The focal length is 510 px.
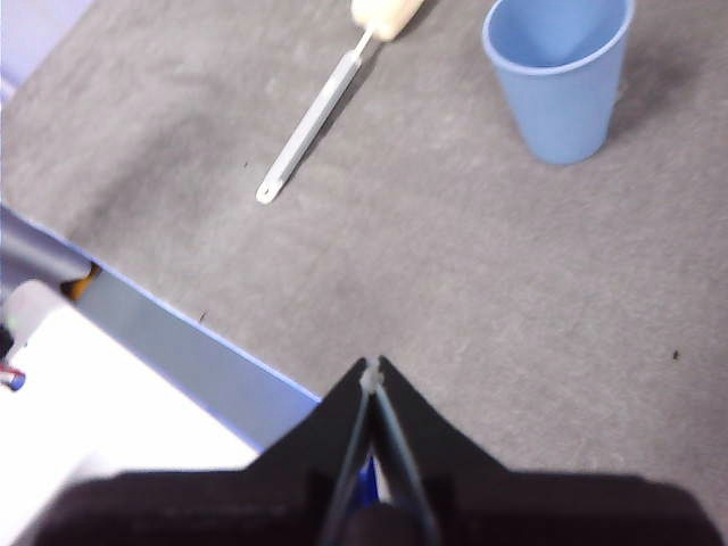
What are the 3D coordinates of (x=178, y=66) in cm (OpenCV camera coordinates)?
(-23.2, -24.4, 61.3)

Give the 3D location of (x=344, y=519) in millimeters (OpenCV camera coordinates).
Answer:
(-5, 41, 86)

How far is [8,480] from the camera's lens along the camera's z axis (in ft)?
1.453

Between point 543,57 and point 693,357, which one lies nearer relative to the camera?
point 693,357

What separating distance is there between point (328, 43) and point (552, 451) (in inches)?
17.19

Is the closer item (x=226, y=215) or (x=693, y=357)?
(x=693, y=357)

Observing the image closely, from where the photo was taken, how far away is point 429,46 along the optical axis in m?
0.476

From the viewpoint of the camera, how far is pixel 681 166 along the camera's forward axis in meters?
0.342

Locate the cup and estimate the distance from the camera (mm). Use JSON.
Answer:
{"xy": [559, 75], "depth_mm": 283}

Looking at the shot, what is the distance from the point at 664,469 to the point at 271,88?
0.472 metres

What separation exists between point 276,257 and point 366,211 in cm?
8.7

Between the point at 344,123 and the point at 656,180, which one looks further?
the point at 344,123

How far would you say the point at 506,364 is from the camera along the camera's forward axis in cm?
33.1

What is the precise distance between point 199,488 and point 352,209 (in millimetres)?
381

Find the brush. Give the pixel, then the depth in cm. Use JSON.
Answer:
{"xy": [312, 113], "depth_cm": 47.4}

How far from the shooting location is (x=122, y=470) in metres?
0.407

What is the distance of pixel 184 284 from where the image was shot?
462 mm

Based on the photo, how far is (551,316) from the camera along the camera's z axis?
1.093 ft

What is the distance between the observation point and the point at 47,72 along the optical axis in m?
0.733
